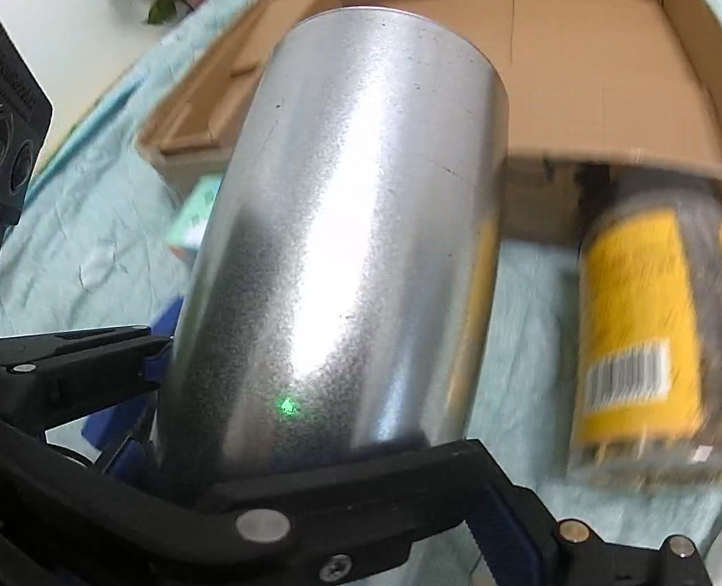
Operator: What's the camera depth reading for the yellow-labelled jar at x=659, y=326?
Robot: 4.1 inches
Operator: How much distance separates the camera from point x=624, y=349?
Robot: 4.3 inches
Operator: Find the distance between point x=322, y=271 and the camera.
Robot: 3.7 inches
